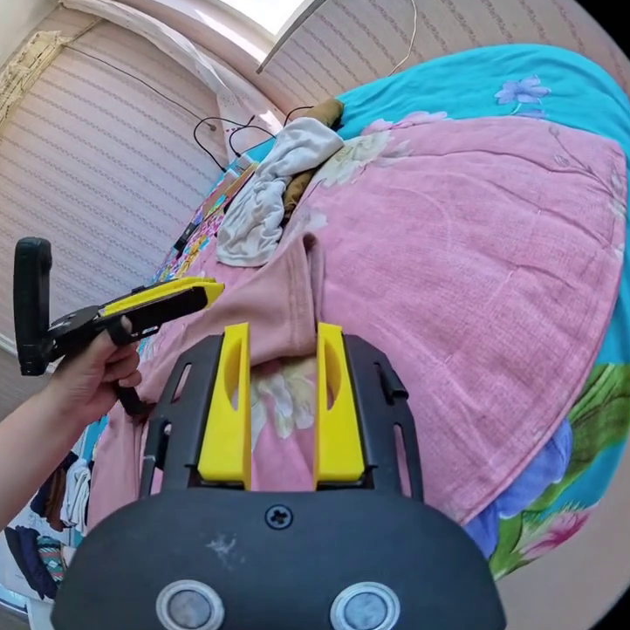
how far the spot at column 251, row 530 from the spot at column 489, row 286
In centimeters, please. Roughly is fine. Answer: I get 18 cm.
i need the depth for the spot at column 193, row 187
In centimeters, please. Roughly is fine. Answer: That's 164 cm.
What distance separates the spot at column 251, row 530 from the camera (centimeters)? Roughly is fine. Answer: Somewhere near 4 cm.
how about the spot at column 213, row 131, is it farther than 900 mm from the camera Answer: Yes
